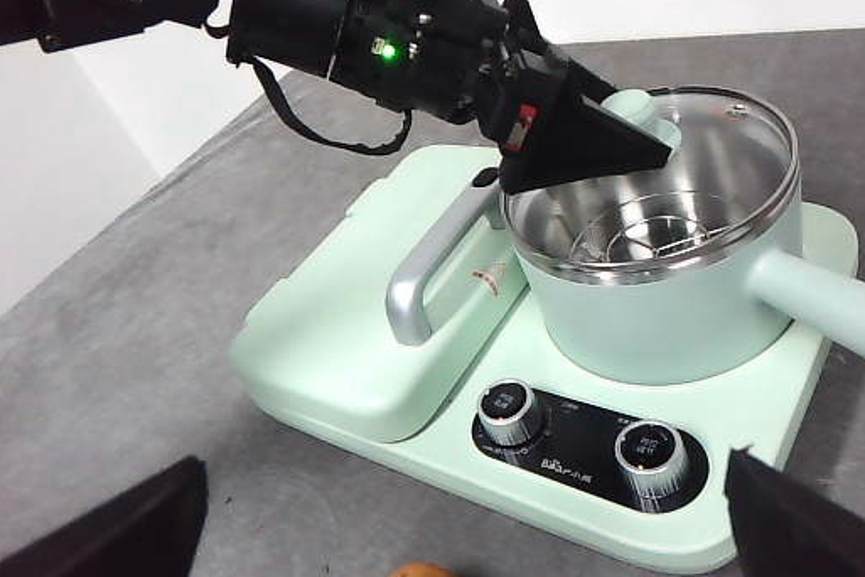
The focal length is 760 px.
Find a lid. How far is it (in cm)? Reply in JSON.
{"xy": [633, 226], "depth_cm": 44.6}
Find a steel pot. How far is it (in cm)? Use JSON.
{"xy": [666, 274], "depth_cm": 36.3}
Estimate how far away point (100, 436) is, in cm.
64.4
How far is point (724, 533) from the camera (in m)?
0.350
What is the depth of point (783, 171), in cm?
38.2
